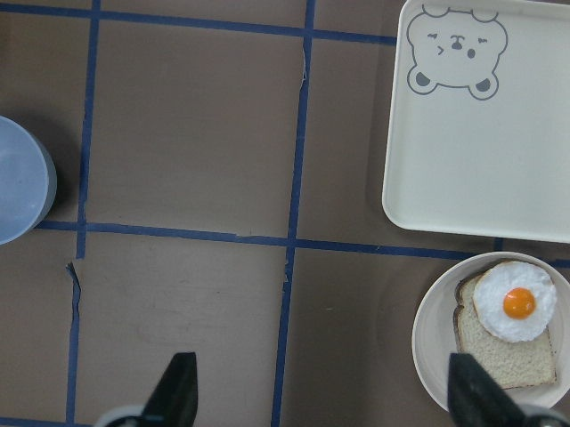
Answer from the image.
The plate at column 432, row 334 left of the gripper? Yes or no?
No.

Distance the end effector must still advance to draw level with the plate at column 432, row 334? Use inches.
Looks like 12.1 in.

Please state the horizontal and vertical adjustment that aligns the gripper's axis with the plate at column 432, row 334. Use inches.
Shift 6.0 in right and 4.5 in down.

